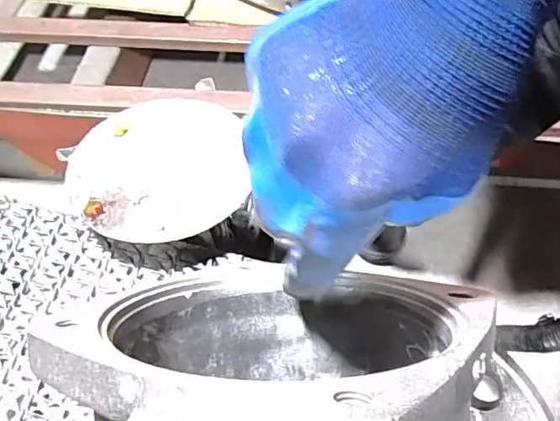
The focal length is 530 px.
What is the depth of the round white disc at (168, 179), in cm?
47.1
